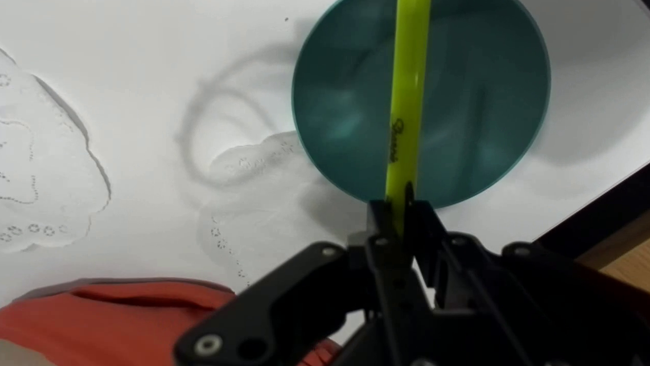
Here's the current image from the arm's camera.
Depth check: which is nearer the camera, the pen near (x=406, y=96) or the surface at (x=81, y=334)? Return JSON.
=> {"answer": "pen near (x=406, y=96)"}
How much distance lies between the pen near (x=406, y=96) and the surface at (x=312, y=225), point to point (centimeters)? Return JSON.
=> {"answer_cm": 26.4}
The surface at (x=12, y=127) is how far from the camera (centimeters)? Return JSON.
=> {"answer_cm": 36.6}
